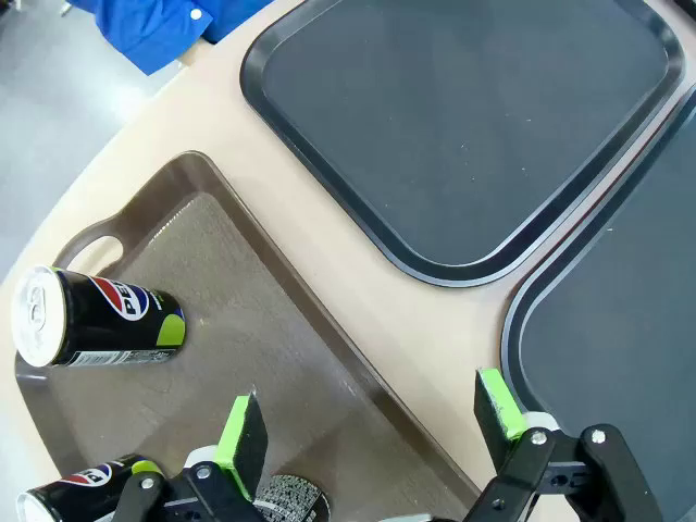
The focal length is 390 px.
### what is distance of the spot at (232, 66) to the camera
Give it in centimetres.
28.9

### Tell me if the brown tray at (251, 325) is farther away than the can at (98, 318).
Yes

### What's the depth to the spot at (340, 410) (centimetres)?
23.8

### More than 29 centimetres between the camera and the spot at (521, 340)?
No

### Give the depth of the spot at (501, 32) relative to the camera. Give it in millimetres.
254

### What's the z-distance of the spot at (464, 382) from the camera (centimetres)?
23.0

